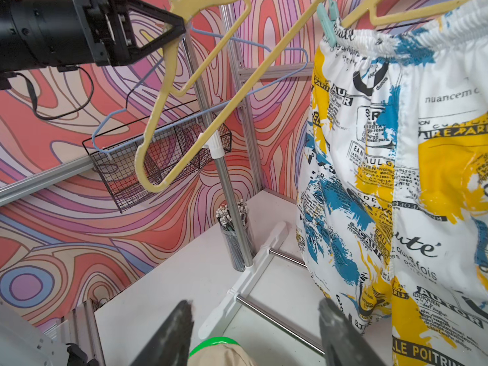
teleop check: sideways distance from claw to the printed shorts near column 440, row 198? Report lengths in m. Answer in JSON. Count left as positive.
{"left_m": -0.166}

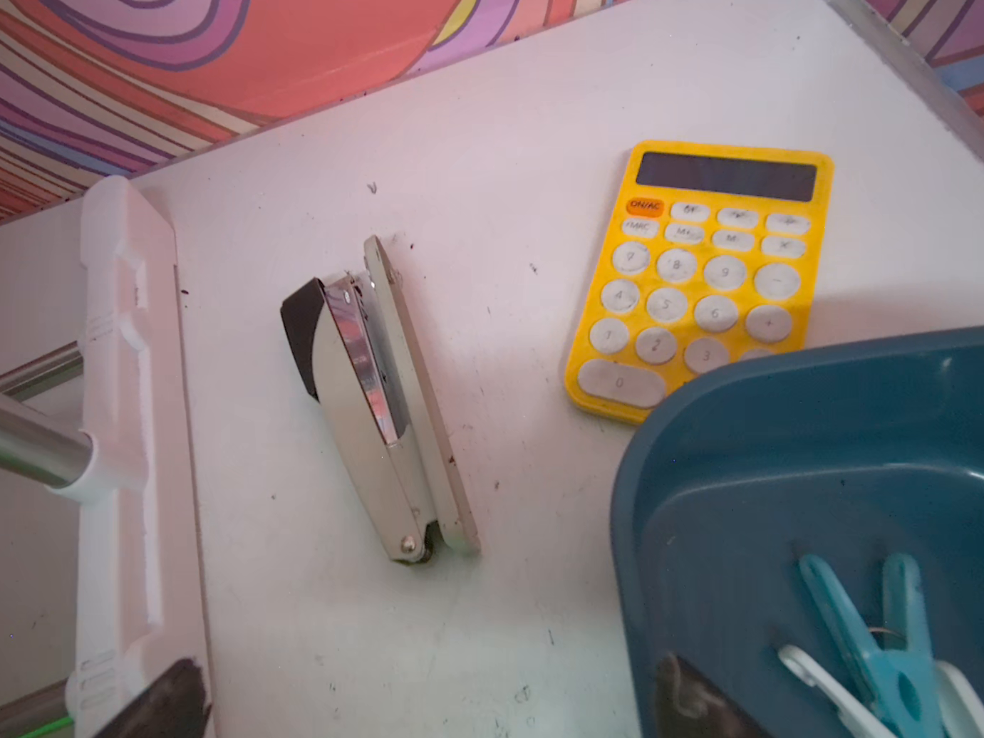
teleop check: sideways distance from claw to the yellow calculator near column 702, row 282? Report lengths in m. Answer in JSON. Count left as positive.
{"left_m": -0.121}

